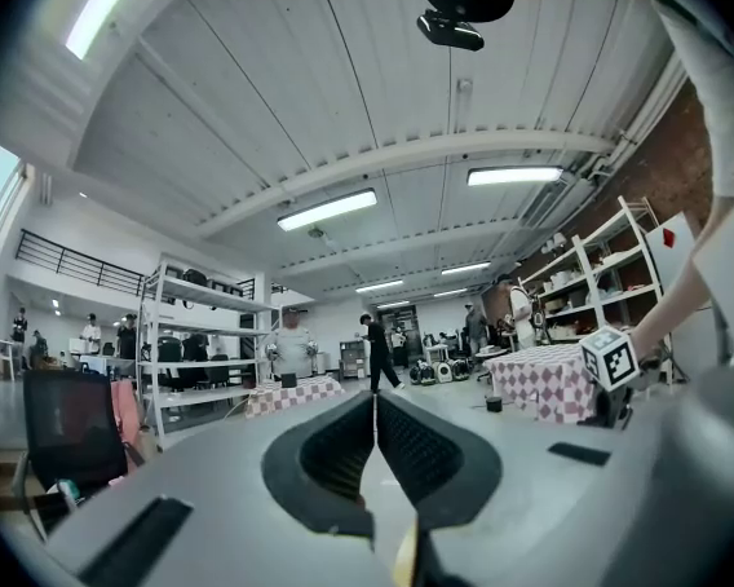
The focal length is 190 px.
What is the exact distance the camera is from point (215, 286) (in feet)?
7.175

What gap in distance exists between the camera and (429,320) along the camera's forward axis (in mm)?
5858

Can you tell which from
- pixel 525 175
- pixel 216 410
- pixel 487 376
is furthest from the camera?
pixel 487 376

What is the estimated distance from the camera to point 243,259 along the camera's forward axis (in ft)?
10.803

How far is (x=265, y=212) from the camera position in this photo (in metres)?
2.338

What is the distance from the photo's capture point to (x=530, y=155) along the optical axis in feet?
5.447

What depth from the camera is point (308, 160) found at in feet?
5.653

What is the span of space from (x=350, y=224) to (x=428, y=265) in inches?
107.49

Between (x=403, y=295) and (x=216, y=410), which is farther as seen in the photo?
(x=403, y=295)

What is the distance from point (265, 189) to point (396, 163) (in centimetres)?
149.1

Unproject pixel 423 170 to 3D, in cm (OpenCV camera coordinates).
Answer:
(65.2, -145.3, 200.6)

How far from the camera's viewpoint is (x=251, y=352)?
187.91 inches

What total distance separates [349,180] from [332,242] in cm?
104.0

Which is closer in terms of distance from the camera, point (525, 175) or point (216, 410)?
point (525, 175)

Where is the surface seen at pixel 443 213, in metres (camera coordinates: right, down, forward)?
(1.241, -1.293, 2.893)

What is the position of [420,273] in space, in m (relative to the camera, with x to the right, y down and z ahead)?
(1.441, -0.540, 5.098)

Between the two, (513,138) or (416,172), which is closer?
(513,138)

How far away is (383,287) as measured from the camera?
5.305m

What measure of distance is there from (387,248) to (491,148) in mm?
2400

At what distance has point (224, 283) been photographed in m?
2.335

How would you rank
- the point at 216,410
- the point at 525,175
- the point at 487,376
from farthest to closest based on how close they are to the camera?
the point at 487,376 → the point at 216,410 → the point at 525,175

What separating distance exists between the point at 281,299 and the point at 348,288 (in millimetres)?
2112

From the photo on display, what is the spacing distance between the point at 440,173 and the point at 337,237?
1.873 metres
